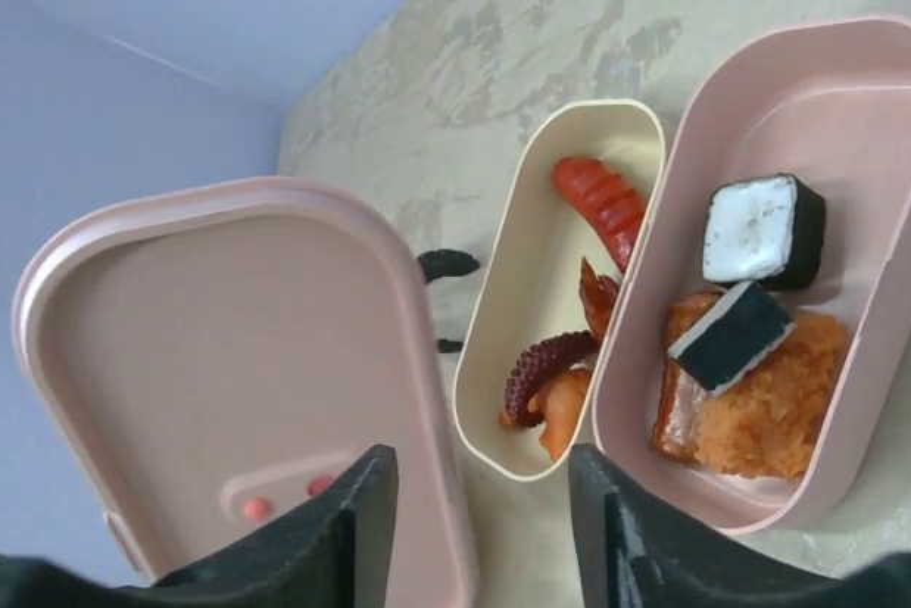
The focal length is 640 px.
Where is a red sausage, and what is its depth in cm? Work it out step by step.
Location: (605, 199)
Endpoints: (586, 219), (629, 184)
Apparent size = √((629 − 586)² + (219 − 184)²) = 55 px
Physical size ≈ 2.7 cm
Depth = focal length × physical size ÷ apparent size = 640 × 2.7 ÷ 55 = 31.4 cm
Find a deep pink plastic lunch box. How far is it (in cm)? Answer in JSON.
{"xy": [857, 118], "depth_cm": 25.1}
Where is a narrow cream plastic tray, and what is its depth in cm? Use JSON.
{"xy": [518, 308], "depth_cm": 36.6}
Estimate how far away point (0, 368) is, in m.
0.64
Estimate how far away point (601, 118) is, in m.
0.32
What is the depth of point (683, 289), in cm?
28.4
